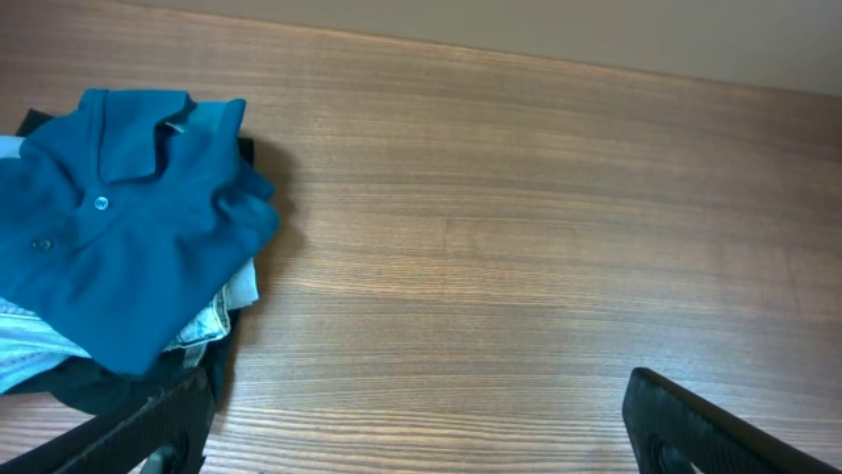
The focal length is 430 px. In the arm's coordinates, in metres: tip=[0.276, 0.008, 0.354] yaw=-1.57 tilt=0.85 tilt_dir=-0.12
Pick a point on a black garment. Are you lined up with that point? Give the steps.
Black garment: at (95, 390)
Where the gripper would land if it went straight down: (370, 406)
Gap right in the picture ≈ -0.249 m
Gap up in the picture ≈ 0.009 m
Picture right, in the arm's axes = (cos(yaw), sin(yaw)) = (cos(-1.57), sin(-1.57)) = (0.001, -1.000)
Picture up, in the arm's axes = (-sin(yaw), cos(yaw)) = (1.000, 0.001)
Move = gap right · picture right + gap up · picture up = -0.249 · (0.001, -1.000) + 0.009 · (1.000, 0.001) = (0.009, 0.249) m
New position = tip + move = (0.276, 0.008) + (0.009, 0.249) = (0.285, 0.257) m
Length of the move = √(0.009² + 0.249²) = 0.249 m
Lined up (within 0.02 m)? 0.249 ≥ 0.02, so no
